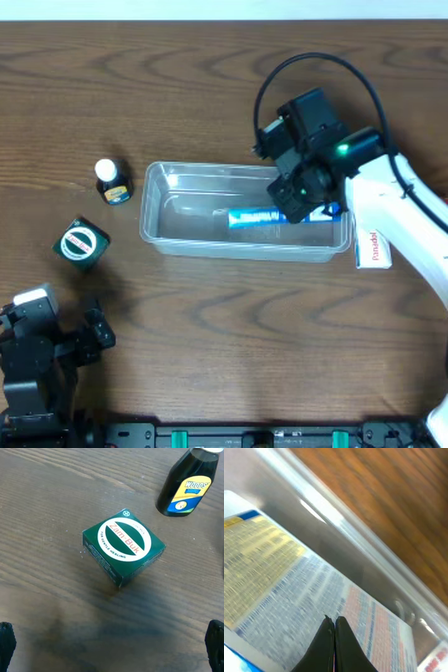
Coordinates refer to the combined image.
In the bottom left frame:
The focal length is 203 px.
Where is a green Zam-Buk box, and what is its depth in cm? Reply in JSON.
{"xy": [122, 547], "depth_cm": 20.4}
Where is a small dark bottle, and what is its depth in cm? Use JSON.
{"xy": [188, 485], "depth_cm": 22.8}
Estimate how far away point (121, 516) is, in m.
0.23
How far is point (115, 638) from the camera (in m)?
0.18
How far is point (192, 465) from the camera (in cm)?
21.3
